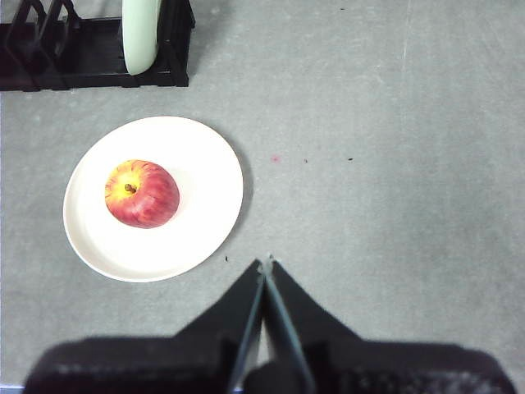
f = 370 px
Query: I need the width of the plate.
Result: My estimate is 20.0 cm.
Query: Can you estimate how wide the apple actually is?
Result: 7.3 cm wide.
Query: how far away is the plate from the camera in this shot
Result: Estimated at 41.2 cm.
Query: Work out how far the apple is from the camera's viewpoint.
Result: Roughly 36.9 cm from the viewpoint.
